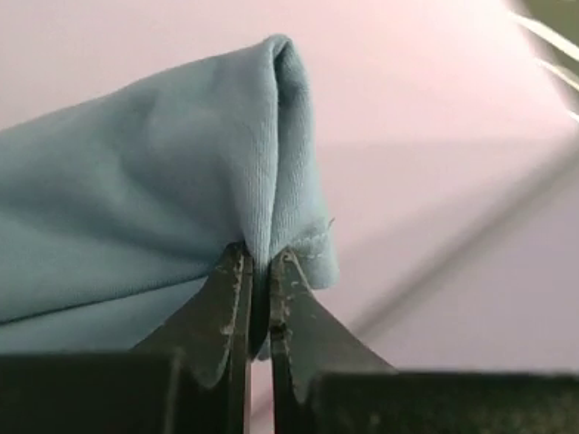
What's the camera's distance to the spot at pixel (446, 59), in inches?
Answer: 30.6 in.
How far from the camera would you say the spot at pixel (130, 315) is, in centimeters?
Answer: 14.3 cm.
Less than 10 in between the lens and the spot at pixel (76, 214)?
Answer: Yes.
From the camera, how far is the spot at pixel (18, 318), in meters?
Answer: 0.158 m.
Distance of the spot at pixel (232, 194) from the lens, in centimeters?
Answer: 12.9 cm.
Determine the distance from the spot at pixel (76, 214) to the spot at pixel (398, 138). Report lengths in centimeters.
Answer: 73.5 cm.
